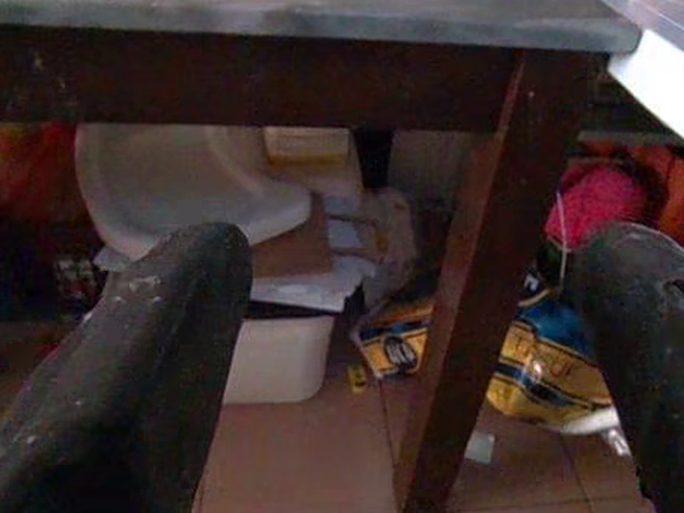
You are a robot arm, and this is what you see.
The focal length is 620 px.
### how far away is the spot at pixel (502, 170) from the camera in this shot
Reply in plain English.
From the lens, the spot at pixel (502, 170) is about 46.9 centimetres away.

### Find a dark counter leg and give the pixel.
(476, 300)

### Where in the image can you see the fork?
This photo doesn't show any fork.

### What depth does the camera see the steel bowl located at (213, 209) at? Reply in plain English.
There isn't a steel bowl in this view.

### Assess if the spot at pixel (317, 495) is at a larger distance from the camera than the spot at pixel (86, 119).
Yes

